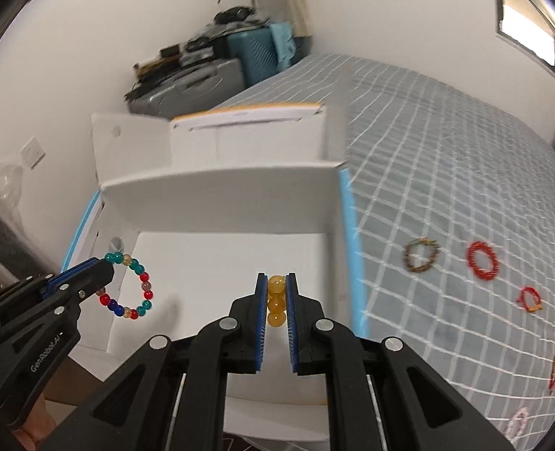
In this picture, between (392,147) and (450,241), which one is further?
(392,147)

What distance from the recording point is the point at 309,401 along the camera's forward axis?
0.600ft

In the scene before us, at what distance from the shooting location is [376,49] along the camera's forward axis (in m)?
0.770

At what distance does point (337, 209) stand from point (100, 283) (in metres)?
0.227

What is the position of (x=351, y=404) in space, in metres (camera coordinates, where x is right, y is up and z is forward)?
(0.018, -0.043, 0.039)

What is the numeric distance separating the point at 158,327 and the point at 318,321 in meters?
0.264

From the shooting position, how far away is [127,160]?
30.8cm

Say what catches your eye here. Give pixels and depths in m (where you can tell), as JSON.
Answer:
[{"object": "amber bead bracelet", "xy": [276, 305]}, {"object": "grey checked bedspread", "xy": [455, 153], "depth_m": 0.437}]

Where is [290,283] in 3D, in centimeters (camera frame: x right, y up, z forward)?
(0.7, -2.9, 10.9)

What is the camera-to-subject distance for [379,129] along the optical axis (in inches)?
20.03

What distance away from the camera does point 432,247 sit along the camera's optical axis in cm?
27.6

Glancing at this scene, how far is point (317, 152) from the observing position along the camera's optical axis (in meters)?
0.419

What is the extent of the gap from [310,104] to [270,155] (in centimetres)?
13.5

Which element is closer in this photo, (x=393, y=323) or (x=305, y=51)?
(x=393, y=323)

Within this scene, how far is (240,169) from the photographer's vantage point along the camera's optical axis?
22.3 centimetres

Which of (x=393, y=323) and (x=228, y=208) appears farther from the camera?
(x=228, y=208)

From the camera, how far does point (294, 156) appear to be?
427 millimetres

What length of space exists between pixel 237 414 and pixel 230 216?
0.249m
